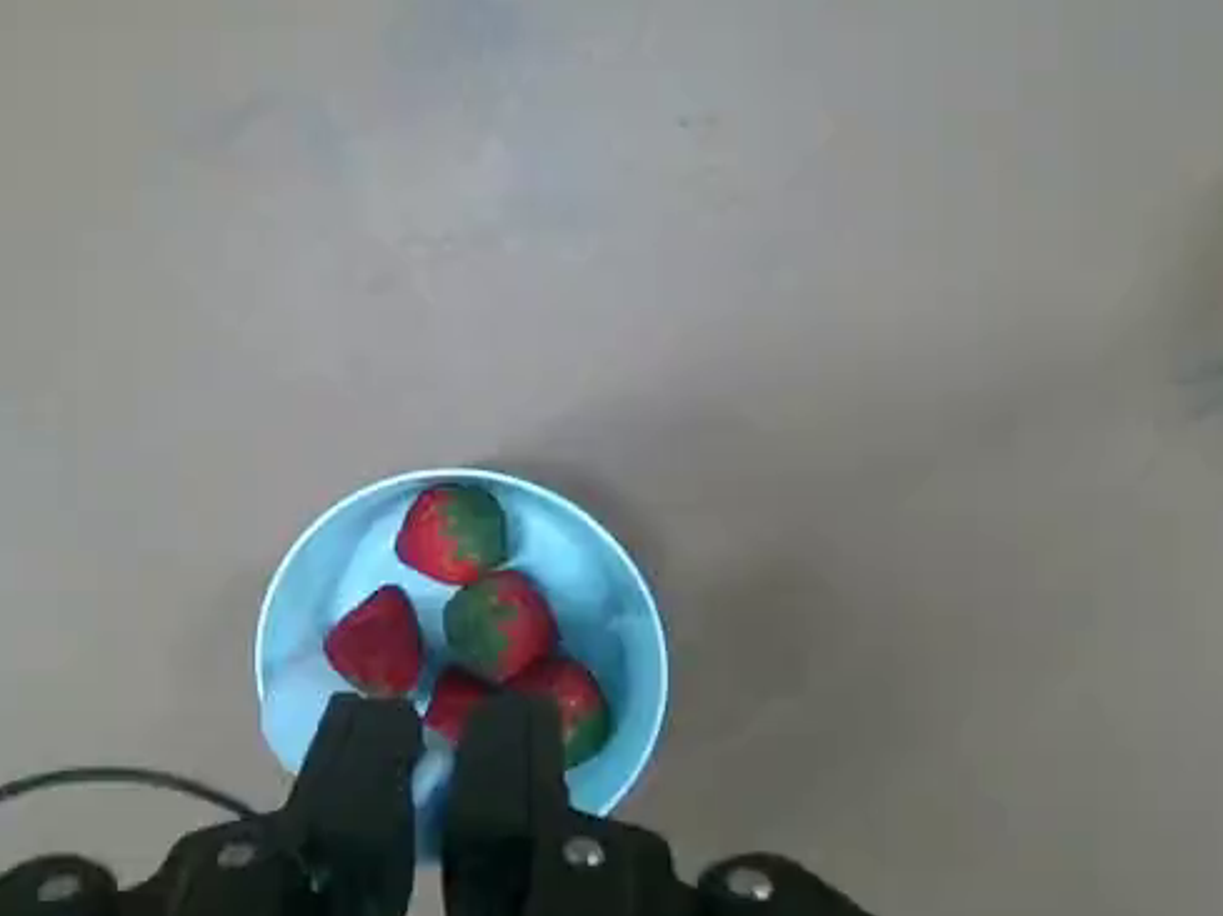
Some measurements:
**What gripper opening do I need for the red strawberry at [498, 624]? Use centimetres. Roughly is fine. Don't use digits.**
three centimetres

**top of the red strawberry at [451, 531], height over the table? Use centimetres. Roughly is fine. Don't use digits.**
four centimetres

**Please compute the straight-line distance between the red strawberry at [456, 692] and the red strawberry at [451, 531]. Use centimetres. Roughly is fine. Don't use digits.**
six centimetres

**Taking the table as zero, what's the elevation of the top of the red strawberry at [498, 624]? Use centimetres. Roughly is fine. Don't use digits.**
four centimetres

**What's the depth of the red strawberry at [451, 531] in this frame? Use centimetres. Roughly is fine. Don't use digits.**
twenty-eight centimetres

